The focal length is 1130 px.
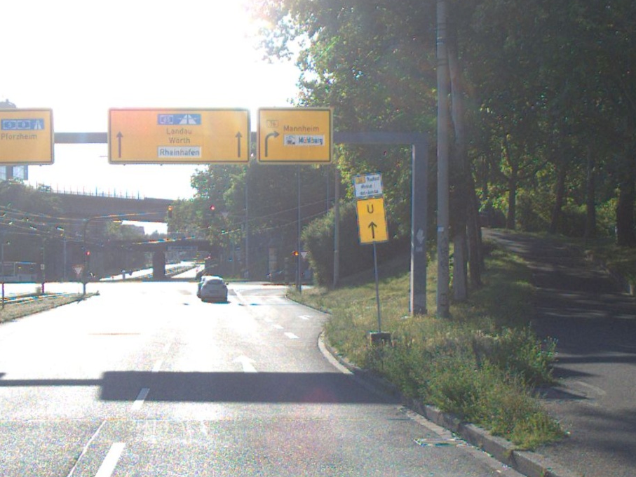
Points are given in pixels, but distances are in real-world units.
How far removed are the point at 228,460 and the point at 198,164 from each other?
26.6m

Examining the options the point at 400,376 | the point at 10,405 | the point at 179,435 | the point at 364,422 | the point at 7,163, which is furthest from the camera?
the point at 7,163

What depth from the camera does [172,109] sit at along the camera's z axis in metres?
35.7

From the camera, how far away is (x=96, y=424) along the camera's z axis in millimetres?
12189

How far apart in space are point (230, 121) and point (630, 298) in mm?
14334

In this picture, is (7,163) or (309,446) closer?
(309,446)

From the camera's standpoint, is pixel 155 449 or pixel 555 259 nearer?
pixel 155 449

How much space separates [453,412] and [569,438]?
256 centimetres

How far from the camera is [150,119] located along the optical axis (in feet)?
117

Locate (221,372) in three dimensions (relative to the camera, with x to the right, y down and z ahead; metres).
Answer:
(-1.66, 2.21, 19.53)

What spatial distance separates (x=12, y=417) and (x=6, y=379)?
5776 millimetres

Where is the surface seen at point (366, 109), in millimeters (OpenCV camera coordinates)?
(1970, -5024, 46669)

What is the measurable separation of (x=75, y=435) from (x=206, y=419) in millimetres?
2096

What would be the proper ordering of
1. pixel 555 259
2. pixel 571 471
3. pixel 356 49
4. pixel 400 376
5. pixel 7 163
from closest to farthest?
pixel 571 471
pixel 400 376
pixel 7 163
pixel 356 49
pixel 555 259

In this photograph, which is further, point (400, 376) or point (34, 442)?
point (400, 376)

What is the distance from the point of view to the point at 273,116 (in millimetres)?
35990

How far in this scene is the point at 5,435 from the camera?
1128cm

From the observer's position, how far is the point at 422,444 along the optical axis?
11.0 metres

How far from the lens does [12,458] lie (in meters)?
9.83

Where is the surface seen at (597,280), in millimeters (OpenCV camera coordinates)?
(11723, 1703, 48240)

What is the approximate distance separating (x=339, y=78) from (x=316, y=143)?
20.0 metres

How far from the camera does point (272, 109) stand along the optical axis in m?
36.0

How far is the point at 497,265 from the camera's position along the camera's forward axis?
5911 cm
